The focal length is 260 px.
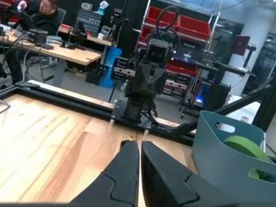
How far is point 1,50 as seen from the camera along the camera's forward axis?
2.817 meters

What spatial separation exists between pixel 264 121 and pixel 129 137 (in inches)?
15.45

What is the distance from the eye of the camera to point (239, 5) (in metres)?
4.790

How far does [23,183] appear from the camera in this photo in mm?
399

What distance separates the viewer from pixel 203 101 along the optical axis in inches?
155.23

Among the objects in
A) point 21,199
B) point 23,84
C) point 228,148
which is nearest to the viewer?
point 21,199

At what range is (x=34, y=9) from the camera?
2790 mm

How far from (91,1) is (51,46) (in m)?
2.945

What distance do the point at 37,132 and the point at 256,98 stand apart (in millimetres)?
597

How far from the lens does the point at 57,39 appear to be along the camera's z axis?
246.3 centimetres

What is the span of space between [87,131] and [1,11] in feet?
8.920

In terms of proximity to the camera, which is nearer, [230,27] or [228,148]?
[228,148]

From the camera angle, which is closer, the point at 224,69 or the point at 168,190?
the point at 168,190

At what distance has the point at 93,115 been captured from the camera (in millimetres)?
777

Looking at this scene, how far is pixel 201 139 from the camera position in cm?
65.0

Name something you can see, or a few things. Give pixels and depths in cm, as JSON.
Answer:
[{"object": "person", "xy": [33, 17], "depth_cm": 272.7}]

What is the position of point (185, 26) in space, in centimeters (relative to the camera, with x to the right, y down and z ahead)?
(82.9, -137.6, 466.4)

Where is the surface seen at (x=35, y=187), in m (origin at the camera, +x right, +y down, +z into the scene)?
(-0.166, 0.136, 0.396)
